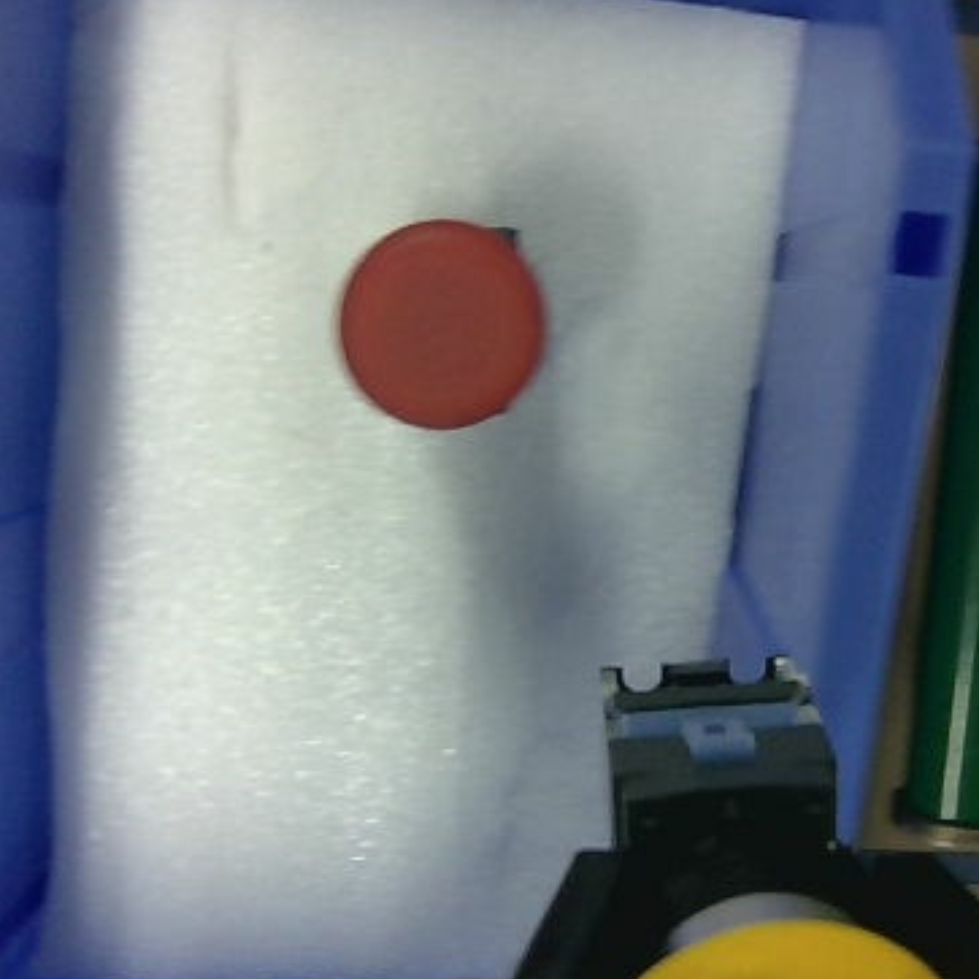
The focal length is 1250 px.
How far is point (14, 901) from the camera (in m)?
0.320
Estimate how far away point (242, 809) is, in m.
0.322
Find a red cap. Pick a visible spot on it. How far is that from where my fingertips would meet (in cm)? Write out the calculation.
Where the fingertips would meet: pixel (751, 922), depth ≈ 16.0 cm
Red cap: pixel (444, 304), depth ≈ 25.7 cm
Ahead = object depth - fingertip depth = 25.7 - 16.0 = 9.7 cm
Right of the fingertips ≈ -5.5 cm
Down from the fingertips ≈ -9.2 cm
Total distance = sqrt(ahead^2 + right^2 + down^2) = sqrt(9.7^2 + (-5.5)^2 + (-9.2)^2) = 14.5 cm
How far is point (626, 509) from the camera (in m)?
0.317
